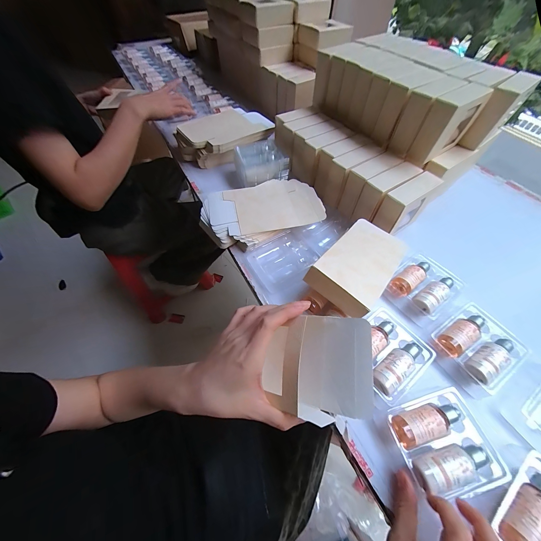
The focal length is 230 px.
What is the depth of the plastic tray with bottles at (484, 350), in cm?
30.4
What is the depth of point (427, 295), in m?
0.34
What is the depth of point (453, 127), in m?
0.36
